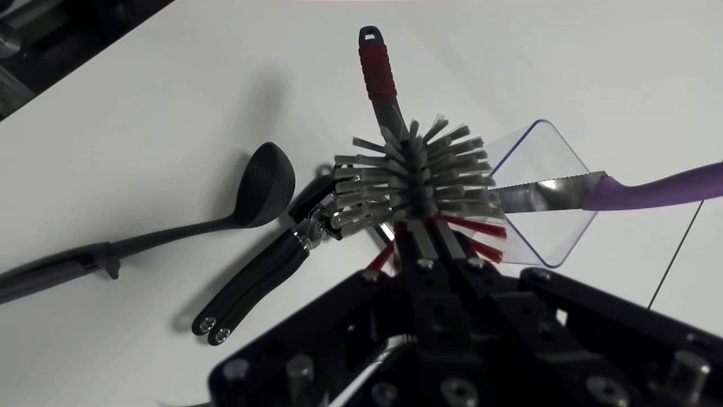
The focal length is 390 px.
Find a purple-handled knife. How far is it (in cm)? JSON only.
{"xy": [591, 191], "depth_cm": 36.1}
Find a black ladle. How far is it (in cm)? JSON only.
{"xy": [267, 185], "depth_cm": 35.5}
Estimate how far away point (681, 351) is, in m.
0.090
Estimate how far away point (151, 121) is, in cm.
39.9
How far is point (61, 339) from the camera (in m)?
0.352
